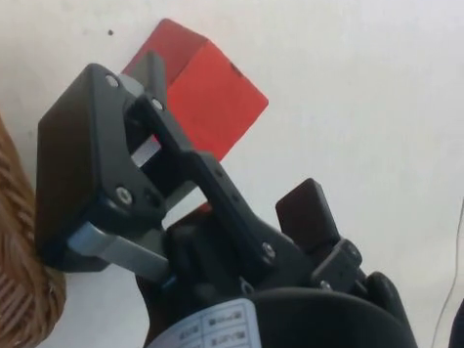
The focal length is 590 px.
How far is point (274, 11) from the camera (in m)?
0.32
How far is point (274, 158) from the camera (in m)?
0.36
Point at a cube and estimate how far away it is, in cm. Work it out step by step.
Location: (205, 91)
Edge pixels: (147, 38), (243, 134)
Apparent span = √((243 - 147)² + (134 - 38)²) = 136 px
Real span ≈ 6.7 cm
Depth = focal length · real span / apparent span = 590 · 6.7 / 136 = 29.1 cm
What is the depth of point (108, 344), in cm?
38.2
